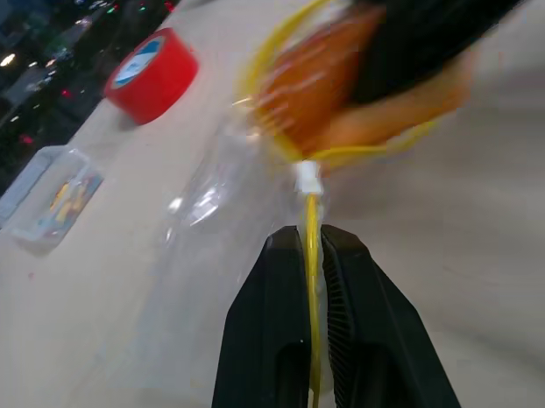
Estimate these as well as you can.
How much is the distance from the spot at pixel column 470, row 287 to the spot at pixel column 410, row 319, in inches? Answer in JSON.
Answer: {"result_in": 2.7}
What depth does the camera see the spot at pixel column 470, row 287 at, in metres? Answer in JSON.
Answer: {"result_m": 0.118}
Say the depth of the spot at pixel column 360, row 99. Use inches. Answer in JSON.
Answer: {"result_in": 4.6}
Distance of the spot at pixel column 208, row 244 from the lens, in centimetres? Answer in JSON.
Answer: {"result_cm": 21.4}
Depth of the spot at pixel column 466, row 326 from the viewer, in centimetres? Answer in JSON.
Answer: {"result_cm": 11.3}
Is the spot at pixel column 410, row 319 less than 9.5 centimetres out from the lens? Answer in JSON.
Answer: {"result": true}
